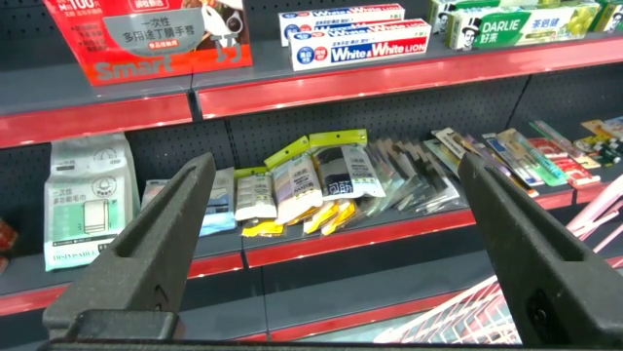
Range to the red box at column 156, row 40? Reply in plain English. The distance between the lens and the red box at column 156, row 40 is 44.6 centimeters.
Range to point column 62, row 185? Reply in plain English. The distance between the lens and point column 62, row 185 is 76.0 centimeters.
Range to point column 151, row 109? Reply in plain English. The distance between the lens and point column 151, row 109 is 45.2 centimeters.
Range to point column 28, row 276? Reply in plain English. The distance between the lens and point column 28, row 276 is 73.4 centimeters.
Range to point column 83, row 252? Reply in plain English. The distance between the lens and point column 83, row 252 is 73.2 centimeters.
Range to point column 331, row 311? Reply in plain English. The distance between the lens and point column 331, row 311 is 103.9 centimeters.
